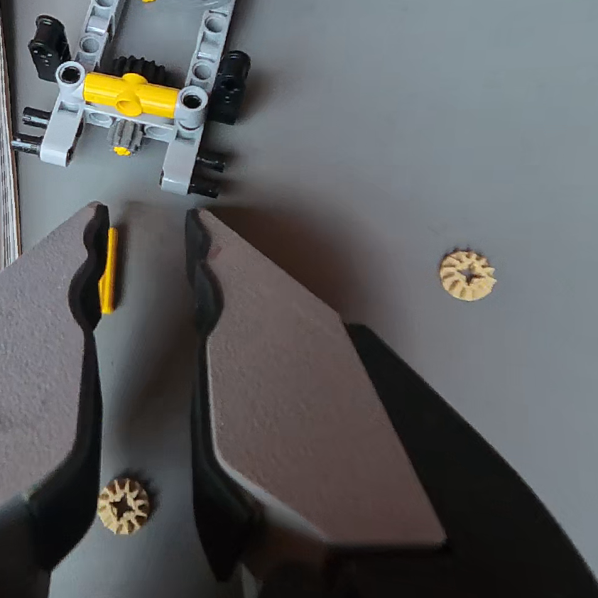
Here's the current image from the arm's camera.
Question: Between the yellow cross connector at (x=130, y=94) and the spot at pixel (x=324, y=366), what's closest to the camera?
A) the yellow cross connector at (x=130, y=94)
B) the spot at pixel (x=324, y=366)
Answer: B

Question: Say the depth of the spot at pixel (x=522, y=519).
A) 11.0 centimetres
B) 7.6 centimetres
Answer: B

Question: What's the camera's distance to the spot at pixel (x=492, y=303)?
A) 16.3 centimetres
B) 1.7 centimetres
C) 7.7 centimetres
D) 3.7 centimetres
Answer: A

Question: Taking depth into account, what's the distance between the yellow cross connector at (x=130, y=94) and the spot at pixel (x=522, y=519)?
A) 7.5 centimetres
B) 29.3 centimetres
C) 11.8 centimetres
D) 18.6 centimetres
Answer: C

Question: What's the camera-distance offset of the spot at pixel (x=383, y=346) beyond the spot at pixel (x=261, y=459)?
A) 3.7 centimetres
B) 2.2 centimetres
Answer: B

